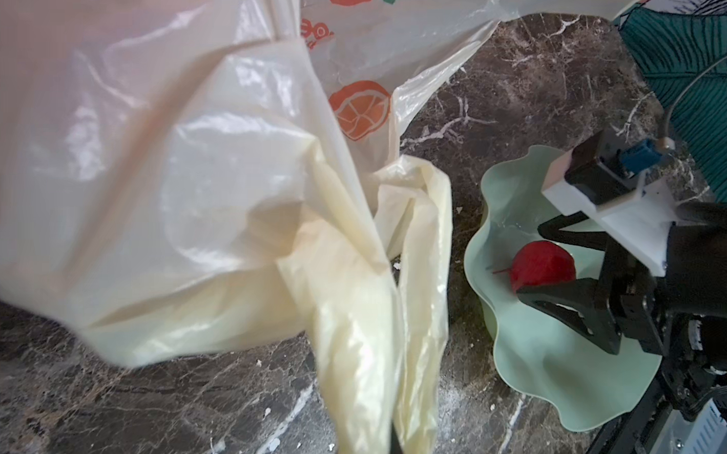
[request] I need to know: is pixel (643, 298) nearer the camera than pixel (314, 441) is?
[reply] Yes
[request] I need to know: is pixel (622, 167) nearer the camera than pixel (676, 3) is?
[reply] Yes
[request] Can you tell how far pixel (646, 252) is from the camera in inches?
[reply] 8.3 inches
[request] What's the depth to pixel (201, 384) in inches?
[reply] 9.1 inches
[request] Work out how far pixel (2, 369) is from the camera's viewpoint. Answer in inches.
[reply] 7.8 inches
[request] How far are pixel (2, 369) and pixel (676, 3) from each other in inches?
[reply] 34.6 inches
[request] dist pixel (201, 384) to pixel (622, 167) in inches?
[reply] 11.6 inches
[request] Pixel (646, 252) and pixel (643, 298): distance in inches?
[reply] 1.1 inches
